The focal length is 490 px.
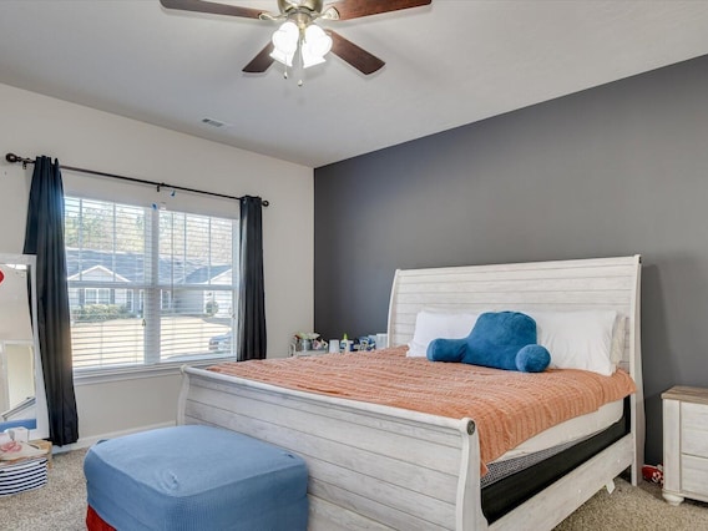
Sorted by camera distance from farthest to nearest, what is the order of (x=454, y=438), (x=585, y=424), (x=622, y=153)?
(x=622, y=153)
(x=585, y=424)
(x=454, y=438)

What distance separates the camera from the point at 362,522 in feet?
5.97

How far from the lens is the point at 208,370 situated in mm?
2787

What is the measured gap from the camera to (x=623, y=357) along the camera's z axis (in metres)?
3.03

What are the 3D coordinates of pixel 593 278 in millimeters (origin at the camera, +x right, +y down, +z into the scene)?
(1571, 86, 3221)

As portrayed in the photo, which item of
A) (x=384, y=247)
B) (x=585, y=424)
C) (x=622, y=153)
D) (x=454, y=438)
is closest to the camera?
(x=454, y=438)

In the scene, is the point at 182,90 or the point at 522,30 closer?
the point at 522,30

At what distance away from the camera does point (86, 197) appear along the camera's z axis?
3.80m

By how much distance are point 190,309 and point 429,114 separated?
2.66 m

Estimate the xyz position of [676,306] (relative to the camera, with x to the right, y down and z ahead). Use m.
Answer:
(2.00, 0.25, 3.05)

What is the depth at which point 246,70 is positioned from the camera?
2599mm

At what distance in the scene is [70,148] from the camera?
12.1 feet

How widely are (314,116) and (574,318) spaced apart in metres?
2.42

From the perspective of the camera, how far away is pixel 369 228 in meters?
4.91

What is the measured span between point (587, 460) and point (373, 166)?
130 inches

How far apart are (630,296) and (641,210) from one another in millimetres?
593

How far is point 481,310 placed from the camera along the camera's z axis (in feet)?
12.2

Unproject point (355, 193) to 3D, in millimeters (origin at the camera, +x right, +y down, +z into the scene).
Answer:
(19, -735, 5051)

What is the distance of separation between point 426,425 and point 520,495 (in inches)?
22.3

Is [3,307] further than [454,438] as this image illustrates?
Yes

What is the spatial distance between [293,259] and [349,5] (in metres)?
3.39

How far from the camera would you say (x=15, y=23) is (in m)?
2.61

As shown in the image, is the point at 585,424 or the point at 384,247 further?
the point at 384,247
